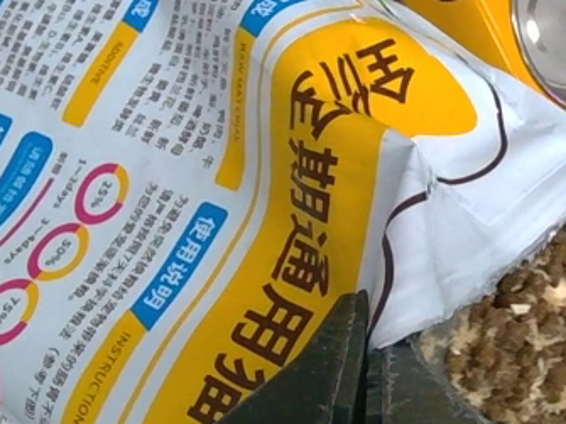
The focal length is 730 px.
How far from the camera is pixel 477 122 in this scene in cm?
16.9

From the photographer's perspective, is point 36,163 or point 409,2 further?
point 409,2

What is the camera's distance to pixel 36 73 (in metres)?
0.251

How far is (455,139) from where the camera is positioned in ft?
0.541

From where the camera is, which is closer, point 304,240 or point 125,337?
point 304,240

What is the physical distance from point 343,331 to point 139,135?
0.118 meters

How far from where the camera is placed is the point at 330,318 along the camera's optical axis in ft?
0.423

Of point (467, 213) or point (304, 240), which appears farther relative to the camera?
point (304, 240)

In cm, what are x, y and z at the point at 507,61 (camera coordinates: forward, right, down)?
(42.5, 13.7, -9.2)

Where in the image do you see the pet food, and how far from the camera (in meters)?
[553,347], 0.200 meters

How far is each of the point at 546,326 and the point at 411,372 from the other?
115 millimetres

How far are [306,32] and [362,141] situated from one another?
0.040 m

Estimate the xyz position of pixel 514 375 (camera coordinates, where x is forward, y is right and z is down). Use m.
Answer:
(0.199, 0.066, 0.047)

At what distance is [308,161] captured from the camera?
0.170 m

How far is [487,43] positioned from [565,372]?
0.896 ft

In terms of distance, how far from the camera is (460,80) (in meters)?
0.177

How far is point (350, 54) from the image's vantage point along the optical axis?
0.177 meters

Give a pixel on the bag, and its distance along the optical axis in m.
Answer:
(124, 119), 0.223 m

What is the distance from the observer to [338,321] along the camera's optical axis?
0.126 meters
